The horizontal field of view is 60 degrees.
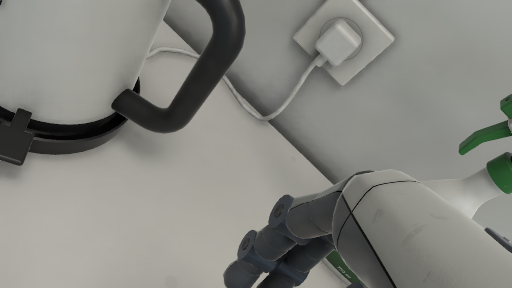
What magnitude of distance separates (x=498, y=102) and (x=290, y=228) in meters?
0.397

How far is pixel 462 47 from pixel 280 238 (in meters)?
0.374

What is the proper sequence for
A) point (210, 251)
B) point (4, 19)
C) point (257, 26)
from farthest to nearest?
point (257, 26) → point (210, 251) → point (4, 19)

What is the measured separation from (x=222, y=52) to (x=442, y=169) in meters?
0.352

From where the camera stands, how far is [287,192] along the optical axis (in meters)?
0.538

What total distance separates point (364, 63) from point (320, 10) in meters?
0.078

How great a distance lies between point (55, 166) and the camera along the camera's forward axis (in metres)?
0.383

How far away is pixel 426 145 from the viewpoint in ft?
1.745

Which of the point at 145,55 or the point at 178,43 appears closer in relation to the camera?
the point at 145,55

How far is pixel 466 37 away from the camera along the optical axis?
45.3cm

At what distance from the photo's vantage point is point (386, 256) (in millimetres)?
102

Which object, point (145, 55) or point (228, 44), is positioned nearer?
point (228, 44)

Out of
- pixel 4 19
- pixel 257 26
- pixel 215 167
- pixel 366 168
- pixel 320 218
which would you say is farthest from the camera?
pixel 366 168

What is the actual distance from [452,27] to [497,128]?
0.136 meters

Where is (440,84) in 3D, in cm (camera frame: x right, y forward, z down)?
(20.4, 48.8, -6.6)

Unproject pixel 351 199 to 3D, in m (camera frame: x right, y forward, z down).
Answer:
(0.028, 0.130, 0.016)

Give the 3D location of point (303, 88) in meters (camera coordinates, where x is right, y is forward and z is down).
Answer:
(0.061, 0.561, -0.071)

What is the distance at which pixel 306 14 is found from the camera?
20.07 inches

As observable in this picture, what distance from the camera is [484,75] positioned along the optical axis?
46.4cm

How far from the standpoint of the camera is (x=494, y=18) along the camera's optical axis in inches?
17.07

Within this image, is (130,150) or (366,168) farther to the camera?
(366,168)

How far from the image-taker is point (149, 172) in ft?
1.432

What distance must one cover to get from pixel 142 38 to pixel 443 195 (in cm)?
30.2
